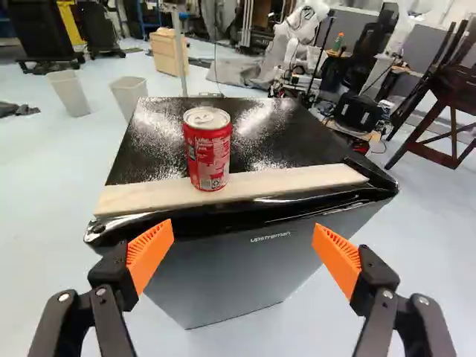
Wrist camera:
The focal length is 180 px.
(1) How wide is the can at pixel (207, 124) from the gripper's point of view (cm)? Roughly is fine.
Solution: ~5 cm.
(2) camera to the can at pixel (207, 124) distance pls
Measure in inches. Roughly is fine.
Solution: ~8 in.
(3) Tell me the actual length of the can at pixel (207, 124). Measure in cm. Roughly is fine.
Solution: ~11 cm.
